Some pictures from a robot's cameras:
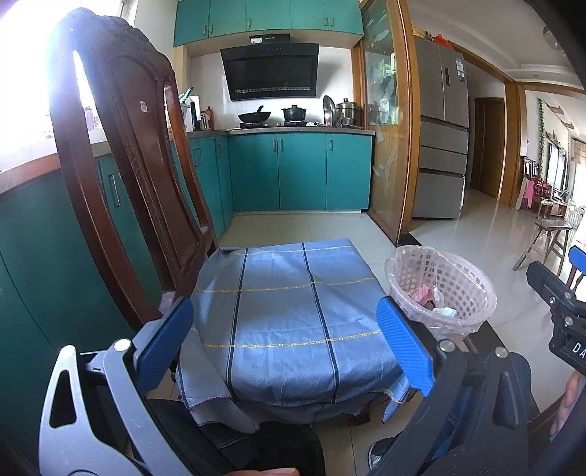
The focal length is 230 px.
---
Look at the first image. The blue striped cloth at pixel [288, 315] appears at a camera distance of 16.4 in.
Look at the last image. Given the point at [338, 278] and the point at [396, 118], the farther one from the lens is the point at [396, 118].
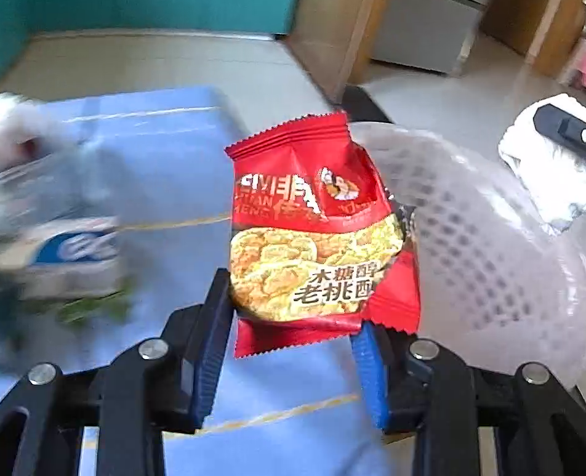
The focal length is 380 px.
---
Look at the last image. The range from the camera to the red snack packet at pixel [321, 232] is 4.6 in.
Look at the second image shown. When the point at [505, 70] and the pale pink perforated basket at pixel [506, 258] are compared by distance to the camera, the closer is the pale pink perforated basket at pixel [506, 258].
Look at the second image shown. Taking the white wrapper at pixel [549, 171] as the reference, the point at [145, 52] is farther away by 47.1 in.
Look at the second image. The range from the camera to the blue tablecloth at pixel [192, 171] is 12.5 in.
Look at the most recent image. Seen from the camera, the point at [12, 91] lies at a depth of 39.5 in.
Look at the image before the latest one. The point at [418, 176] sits 68.0 in from the camera.
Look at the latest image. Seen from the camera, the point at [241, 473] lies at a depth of 6.9 in.
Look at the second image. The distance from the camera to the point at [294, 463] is 7.2 in.
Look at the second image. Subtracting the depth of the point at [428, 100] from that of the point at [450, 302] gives -51.1 in.
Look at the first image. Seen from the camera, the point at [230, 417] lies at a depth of 10.4 in.
